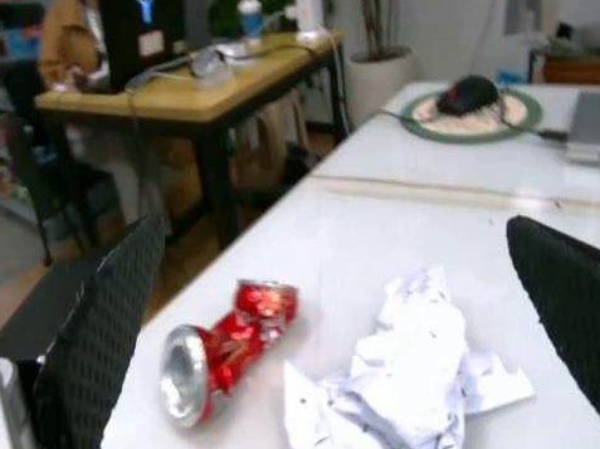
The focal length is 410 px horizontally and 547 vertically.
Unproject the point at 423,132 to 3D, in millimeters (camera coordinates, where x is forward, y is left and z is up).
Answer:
(628, -191, 106)

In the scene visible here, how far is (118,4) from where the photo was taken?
1.29 meters

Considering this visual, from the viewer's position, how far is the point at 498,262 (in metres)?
0.38

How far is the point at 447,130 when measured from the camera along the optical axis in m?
0.62

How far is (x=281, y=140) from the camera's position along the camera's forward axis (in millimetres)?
2224

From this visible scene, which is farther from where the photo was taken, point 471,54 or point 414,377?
point 471,54

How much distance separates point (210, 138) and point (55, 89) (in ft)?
3.08

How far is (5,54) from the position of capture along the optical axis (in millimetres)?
2394

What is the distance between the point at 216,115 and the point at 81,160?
3.414 feet

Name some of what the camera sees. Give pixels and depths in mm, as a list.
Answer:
- crushed red can (224, 347): 317 mm
- crumpled white wrapper (404, 384): 248 mm

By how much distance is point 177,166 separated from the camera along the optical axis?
280.3cm

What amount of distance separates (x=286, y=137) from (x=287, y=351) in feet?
6.51

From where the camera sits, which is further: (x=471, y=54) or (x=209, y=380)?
(x=471, y=54)

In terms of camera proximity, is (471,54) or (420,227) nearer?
(420,227)

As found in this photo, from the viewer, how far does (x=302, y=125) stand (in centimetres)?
240.7

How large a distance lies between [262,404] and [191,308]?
0.426ft

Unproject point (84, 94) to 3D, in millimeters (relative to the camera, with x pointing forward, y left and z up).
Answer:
(1455, 779, 352)

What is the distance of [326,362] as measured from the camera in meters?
0.33
